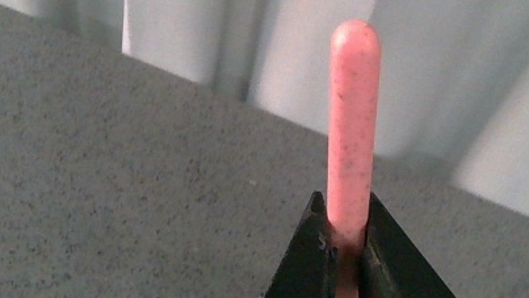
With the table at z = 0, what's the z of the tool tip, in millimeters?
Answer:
about 240 millimeters
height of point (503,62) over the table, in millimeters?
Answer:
about 101 millimeters
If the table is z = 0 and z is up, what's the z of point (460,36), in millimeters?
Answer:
about 118 millimeters
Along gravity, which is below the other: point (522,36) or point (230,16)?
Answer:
point (230,16)
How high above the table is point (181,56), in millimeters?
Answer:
about 17 millimeters
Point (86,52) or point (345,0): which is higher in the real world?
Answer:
point (345,0)
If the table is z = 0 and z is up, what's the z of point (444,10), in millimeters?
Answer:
about 139 millimeters
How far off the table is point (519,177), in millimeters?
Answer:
about 27 millimeters
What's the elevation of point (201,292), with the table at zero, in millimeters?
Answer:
about 0 millimeters
